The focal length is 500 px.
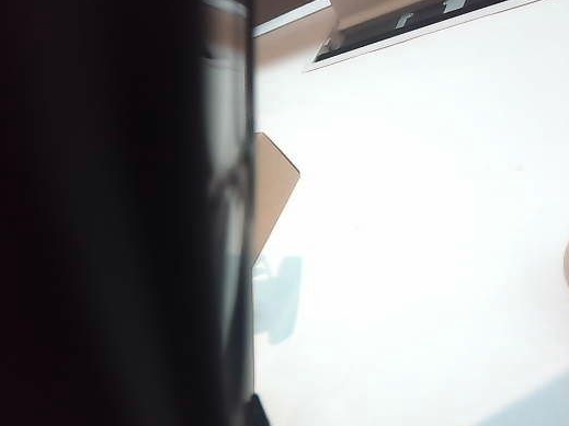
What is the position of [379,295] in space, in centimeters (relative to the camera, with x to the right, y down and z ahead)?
(6.8, 5.9, 35.7)

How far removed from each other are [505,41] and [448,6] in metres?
0.12

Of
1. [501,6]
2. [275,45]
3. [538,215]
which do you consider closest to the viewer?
[538,215]

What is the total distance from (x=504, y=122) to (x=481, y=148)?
0.03 metres

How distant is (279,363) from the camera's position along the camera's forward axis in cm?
37.2

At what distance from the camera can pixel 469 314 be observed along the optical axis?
30.6cm

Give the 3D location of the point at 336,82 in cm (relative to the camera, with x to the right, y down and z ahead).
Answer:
(6.0, -15.4, 59.3)

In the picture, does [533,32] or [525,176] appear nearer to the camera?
[525,176]

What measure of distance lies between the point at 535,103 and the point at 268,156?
8.97 inches

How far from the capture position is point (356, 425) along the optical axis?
0.998 feet

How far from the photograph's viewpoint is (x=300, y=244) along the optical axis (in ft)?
1.46

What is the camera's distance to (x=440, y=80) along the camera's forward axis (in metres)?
0.47

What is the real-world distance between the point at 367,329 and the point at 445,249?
3.03 inches

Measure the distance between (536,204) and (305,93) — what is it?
356 mm

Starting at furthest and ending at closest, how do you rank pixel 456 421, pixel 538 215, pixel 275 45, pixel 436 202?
pixel 275 45 > pixel 436 202 > pixel 538 215 > pixel 456 421

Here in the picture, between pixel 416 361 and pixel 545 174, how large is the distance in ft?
0.50

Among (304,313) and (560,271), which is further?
(304,313)

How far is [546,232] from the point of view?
31.1 centimetres

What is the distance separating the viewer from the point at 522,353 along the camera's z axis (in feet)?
0.90

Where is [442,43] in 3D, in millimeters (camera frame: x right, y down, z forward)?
(158, -170, 510)

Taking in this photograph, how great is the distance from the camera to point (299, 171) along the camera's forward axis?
51.5 cm

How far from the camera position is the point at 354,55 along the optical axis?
607mm

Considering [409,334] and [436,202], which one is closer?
[409,334]
